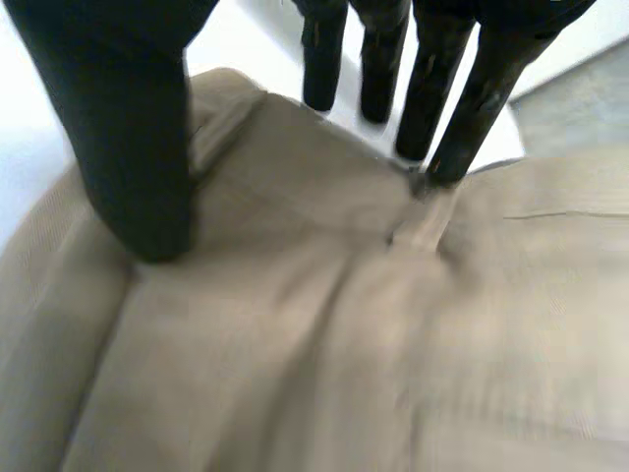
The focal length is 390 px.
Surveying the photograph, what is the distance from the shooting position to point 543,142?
0.709 metres

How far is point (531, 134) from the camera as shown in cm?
73.5

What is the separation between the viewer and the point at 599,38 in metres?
0.664

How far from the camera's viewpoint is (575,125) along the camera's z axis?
2.218 feet

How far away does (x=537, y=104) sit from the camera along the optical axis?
2.462ft

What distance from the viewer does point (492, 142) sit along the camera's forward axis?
23.43 inches

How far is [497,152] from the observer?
0.588 meters

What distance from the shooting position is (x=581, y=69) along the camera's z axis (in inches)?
28.01
